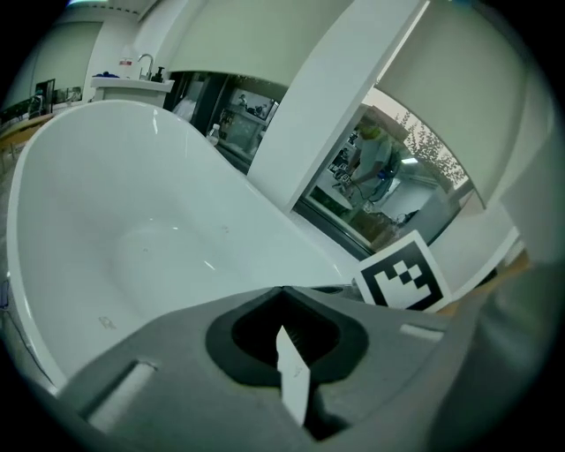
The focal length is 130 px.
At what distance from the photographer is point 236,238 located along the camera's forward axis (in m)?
0.544

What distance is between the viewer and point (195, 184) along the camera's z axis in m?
0.531

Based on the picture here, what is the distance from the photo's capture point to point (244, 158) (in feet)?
3.098

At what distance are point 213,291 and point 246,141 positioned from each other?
122.3cm

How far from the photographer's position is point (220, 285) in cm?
55.8

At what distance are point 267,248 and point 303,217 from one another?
36.9cm

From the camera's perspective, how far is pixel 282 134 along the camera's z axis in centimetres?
41.5

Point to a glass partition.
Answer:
[380,185]

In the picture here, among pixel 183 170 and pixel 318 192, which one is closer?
pixel 183 170

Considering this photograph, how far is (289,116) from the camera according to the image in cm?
38.1

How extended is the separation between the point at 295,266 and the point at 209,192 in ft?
1.537

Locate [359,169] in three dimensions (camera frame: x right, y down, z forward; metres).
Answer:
(0.489, -0.361, 0.747)

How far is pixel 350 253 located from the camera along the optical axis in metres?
0.782

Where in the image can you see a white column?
(353, 97)

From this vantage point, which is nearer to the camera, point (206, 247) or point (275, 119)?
point (275, 119)

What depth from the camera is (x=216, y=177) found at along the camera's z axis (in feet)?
1.624

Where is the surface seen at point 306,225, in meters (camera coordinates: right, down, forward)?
(0.134, -0.003, 0.748)

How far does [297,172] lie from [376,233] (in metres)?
0.787

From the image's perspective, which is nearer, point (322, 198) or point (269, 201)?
point (269, 201)
